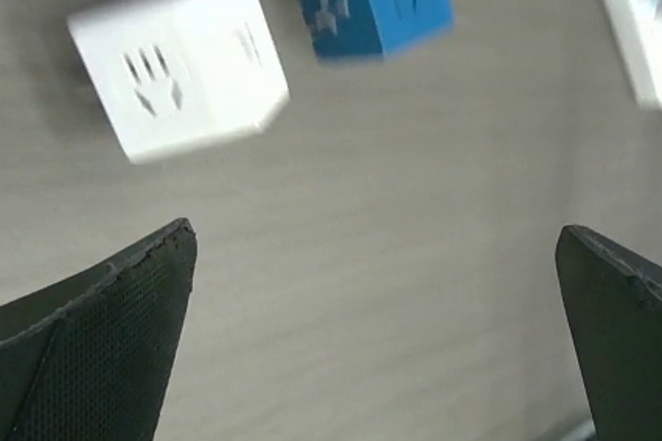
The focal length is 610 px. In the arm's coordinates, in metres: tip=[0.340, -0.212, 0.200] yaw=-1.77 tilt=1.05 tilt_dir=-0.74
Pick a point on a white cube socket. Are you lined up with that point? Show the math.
White cube socket: pixel (181, 58)
Going straight down, the gripper lands at: (117, 183)
Gap right in the picture ≈ 0.001 m
Gap up in the picture ≈ 0.052 m
Picture right, in the arm's axes = (cos(yaw), sin(yaw)) = (cos(-1.77), sin(-1.77)) = (-0.198, -0.980)
Picture up, in the arm's axes = (-sin(yaw), cos(yaw)) = (0.980, -0.198)
Move = gap right * picture right + gap up * picture up = 0.001 * (-0.198, -0.980) + 0.052 * (0.980, -0.198) = (0.051, -0.011) m
Goal = tip + move = (0.340, -0.212) + (0.051, -0.011) = (0.391, -0.223) m
Length of the move = sqrt(0.051^2 + (-0.011)^2) = 0.052 m
Lined up (within 0.02 m)? 0.052 >= 0.02, so no
